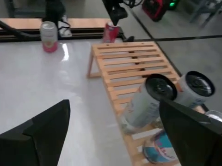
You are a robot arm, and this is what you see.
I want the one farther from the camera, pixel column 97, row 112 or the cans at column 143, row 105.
My answer is pixel column 97, row 112.
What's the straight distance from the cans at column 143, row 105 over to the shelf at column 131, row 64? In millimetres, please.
Looks like 268 mm.
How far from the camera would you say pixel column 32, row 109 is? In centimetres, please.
About 48.7 cm from the camera.
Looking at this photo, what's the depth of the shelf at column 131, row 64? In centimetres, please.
Approximately 49.9 cm.
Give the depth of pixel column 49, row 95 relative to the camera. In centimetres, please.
Roughly 53.2 cm from the viewpoint.
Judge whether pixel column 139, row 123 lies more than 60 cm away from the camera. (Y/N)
N
